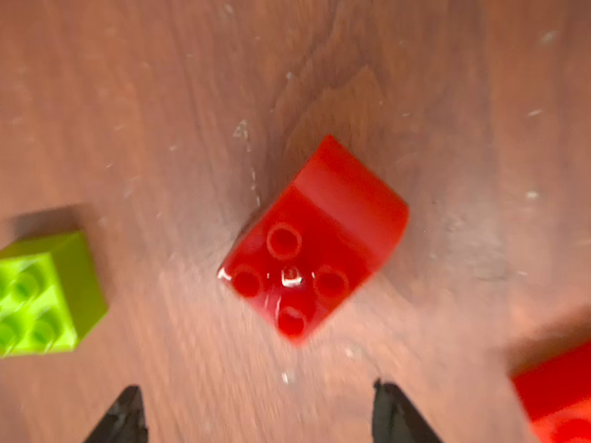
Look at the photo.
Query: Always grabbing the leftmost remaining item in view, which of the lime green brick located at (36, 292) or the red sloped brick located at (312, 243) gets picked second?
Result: the red sloped brick
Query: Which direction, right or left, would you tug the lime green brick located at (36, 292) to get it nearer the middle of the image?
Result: right
